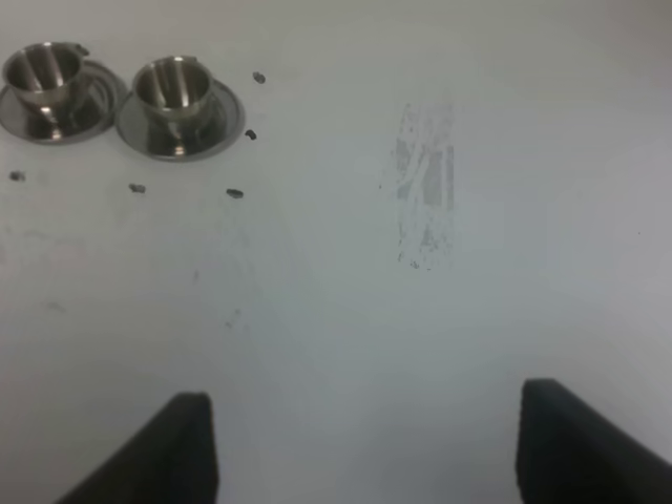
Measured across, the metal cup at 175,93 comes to 5.5 cm.
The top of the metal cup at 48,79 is 3.4 cm above the table.
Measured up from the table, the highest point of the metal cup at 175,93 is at 3.8 cm.
